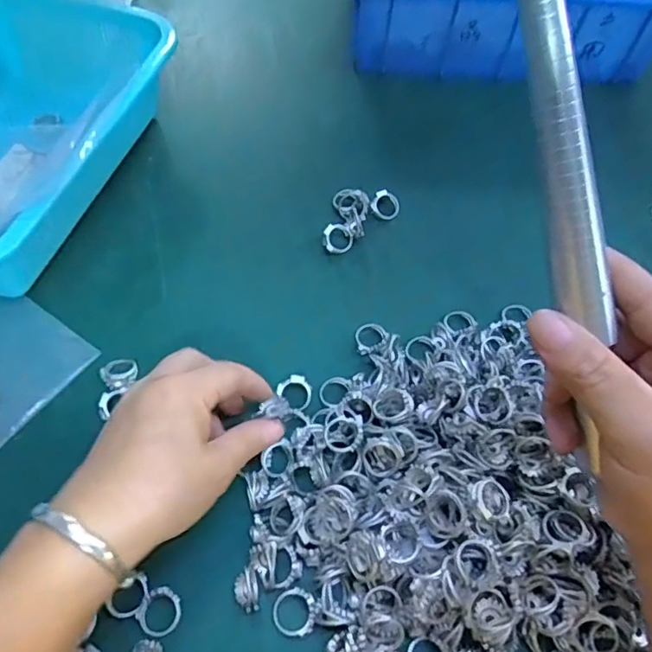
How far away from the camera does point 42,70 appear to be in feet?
1.517

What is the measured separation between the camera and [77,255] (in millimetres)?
394

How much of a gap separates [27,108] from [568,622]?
521mm

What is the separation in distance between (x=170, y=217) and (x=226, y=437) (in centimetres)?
21.1

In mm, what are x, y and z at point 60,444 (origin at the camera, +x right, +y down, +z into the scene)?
(-162, 72, 337)

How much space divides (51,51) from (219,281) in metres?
0.261

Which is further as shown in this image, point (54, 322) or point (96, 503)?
point (54, 322)

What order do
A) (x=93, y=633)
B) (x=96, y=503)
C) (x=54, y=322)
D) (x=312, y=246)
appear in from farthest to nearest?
1. (x=312, y=246)
2. (x=54, y=322)
3. (x=93, y=633)
4. (x=96, y=503)

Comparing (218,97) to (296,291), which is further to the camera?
(218,97)

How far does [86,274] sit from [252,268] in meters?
0.116

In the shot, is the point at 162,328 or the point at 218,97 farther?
the point at 218,97

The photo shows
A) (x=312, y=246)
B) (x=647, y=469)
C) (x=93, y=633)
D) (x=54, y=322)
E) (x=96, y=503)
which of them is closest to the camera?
(x=647, y=469)

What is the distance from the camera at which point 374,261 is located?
41.3cm

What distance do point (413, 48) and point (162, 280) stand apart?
1.017 ft

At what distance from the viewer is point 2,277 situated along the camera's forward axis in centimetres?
37.6

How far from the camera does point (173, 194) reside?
436mm

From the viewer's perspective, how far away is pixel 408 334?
0.373m

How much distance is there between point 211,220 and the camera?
42.8cm

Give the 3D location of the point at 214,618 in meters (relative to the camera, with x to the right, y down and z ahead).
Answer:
(-0.057, 0.150, 0.282)

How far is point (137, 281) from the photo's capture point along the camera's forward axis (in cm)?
39.1

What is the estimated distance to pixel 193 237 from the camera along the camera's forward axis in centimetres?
41.8

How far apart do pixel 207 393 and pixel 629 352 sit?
0.191 metres

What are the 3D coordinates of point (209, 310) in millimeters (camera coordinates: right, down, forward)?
(-82, -11, 386)
